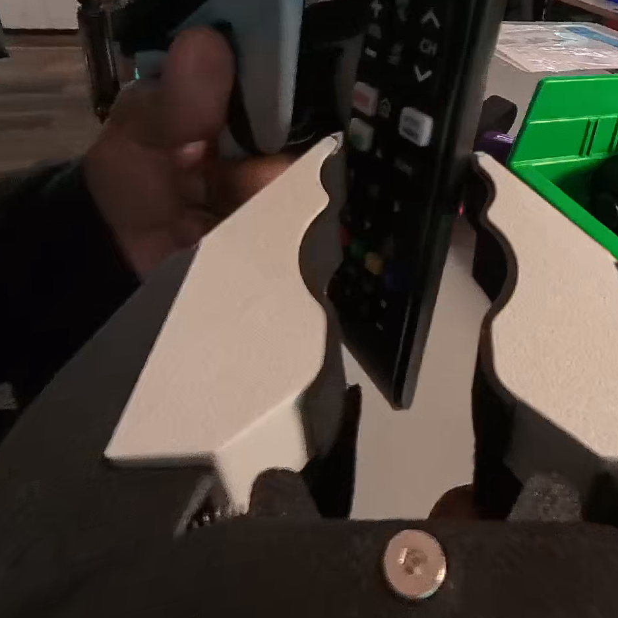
Q: depth of the spot at column 157, row 4
(in cm) Leave out the unit.
A: 15.9
Q: Of the spot at column 530, row 247 and the spot at column 414, row 484, which is a longer way from the camera?
A: spot at column 414, row 484
Q: Given the spot at column 520, row 314 and the remote control at column 440, row 10, return the one farther from the camera.
A: remote control at column 440, row 10
Q: Between the spot at column 478, row 221 and the spot at column 101, row 136, which is further from where the shot was taken?
A: spot at column 101, row 136
Q: The spot at column 196, row 235 — depth? (in cm) Leave out the unit.
A: 21.8
